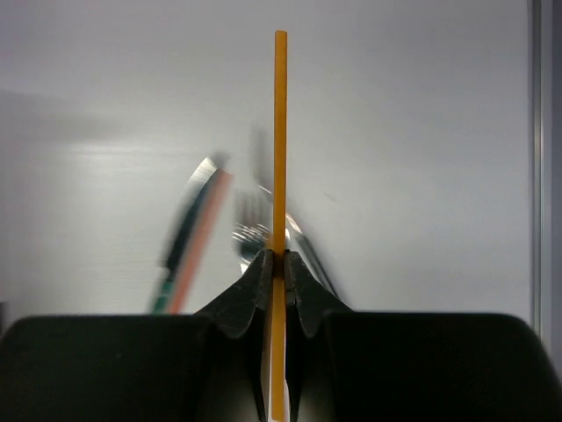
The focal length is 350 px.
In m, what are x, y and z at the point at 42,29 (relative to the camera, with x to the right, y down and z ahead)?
(-0.206, -0.158, 0.299)

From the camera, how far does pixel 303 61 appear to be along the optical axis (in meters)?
0.302

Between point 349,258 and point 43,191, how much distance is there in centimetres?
27.7

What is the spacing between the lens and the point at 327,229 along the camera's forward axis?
306mm

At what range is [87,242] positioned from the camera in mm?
304

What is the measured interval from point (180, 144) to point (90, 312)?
0.170m

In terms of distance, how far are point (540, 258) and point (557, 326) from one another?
67 millimetres

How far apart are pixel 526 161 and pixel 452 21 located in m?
0.141

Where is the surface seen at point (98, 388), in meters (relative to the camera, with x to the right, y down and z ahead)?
(-0.016, 0.015, 0.030)

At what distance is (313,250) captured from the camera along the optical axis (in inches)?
12.05

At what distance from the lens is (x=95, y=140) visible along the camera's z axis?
302mm

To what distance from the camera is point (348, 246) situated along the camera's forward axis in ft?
1.007

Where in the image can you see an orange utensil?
(279, 132)

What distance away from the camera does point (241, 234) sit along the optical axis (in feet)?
1.000

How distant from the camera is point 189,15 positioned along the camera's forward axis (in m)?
0.300
